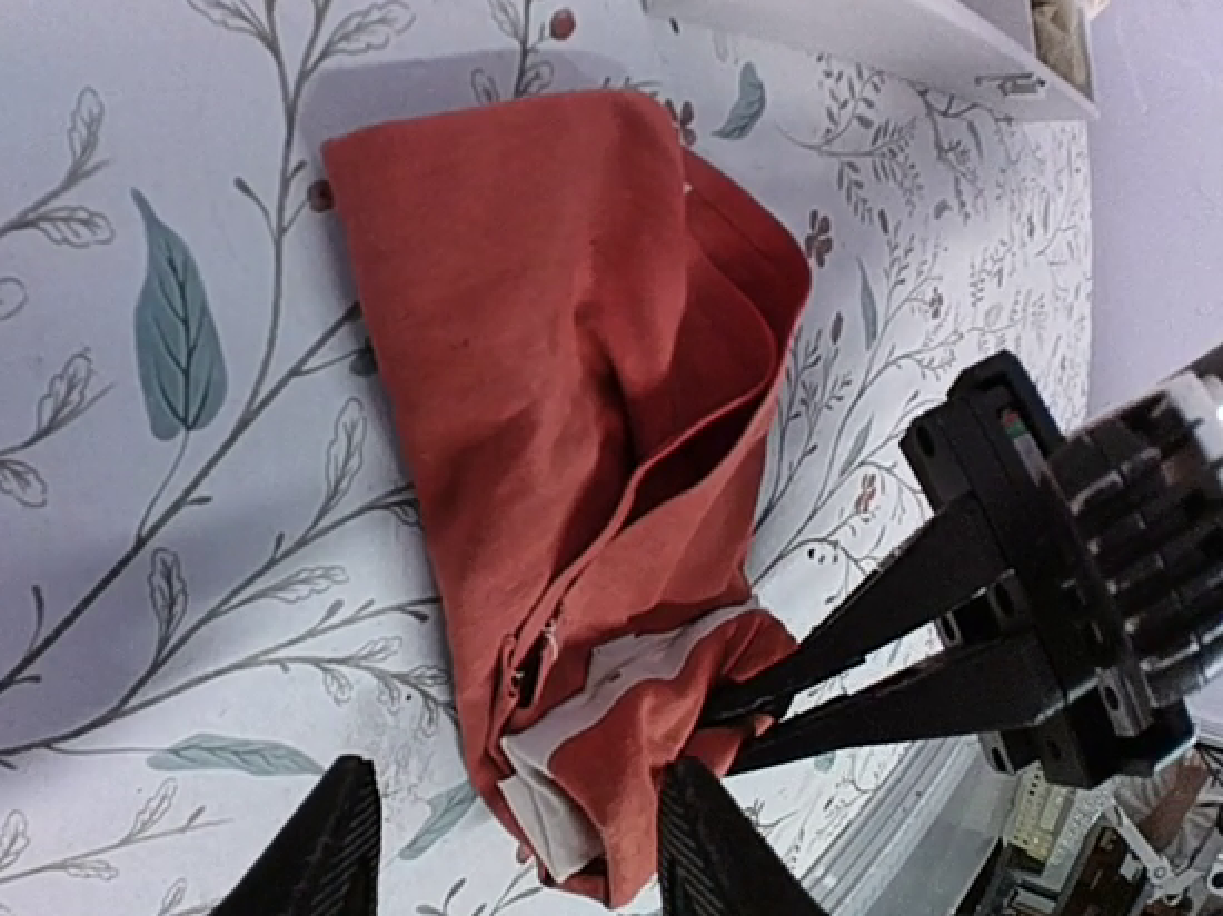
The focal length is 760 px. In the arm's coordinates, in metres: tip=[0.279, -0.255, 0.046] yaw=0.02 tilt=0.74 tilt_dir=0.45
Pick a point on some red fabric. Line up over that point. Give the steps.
Red fabric: at (581, 319)
Going straight down, the gripper lands at: (362, 670)
Error right in the picture: about 0.040 m
Error up in the picture: about 0.060 m
Picture right, in the arm's axes = (cos(yaw), sin(yaw)) = (cos(0.02), sin(0.02)) = (1.000, 0.020)
Picture up, in the arm's axes = (-sin(yaw), cos(yaw)) = (-0.020, 1.000)
Move = error right * picture right + error up * picture up = 0.040 * (1.000, 0.020) + 0.060 * (-0.020, 1.000) = (0.039, 0.061) m
Goal = tip + move = (0.279, -0.255) + (0.039, 0.061) = (0.318, -0.194) m
Distance to move = sqrt(0.039^2 + 0.061^2) = 0.072 m
Lined up to begin with (within 0.02 m)? 0.072 >= 0.02, so no
